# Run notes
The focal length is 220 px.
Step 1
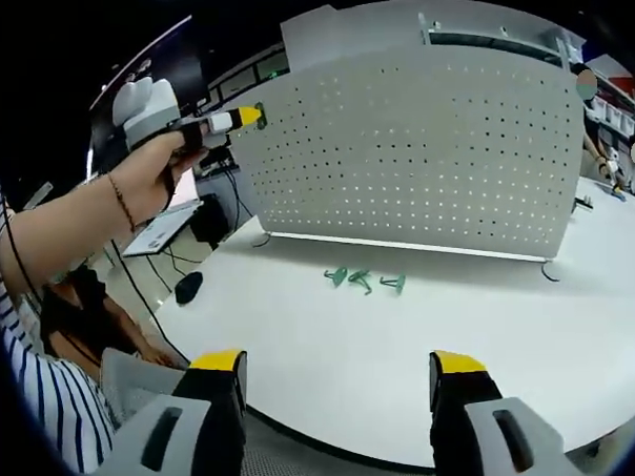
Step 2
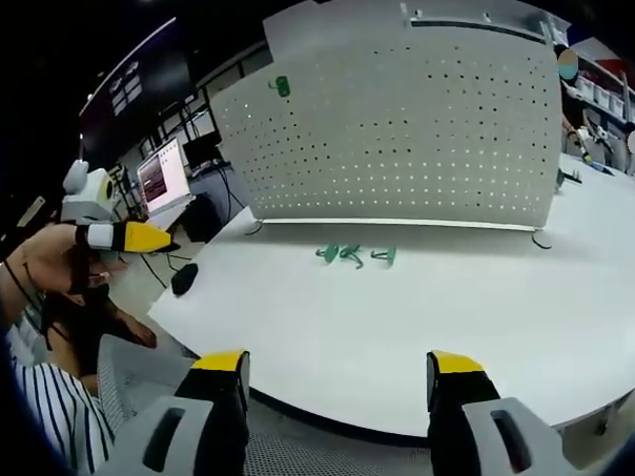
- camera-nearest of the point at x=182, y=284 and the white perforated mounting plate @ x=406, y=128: The white perforated mounting plate @ x=406, y=128
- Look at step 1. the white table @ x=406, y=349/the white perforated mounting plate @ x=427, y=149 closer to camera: The white table
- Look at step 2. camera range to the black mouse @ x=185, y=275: 0.47 m
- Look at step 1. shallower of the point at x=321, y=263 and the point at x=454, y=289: The point at x=454, y=289
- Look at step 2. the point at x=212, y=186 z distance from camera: 2.44 m
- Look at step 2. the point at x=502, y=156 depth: 0.26 m
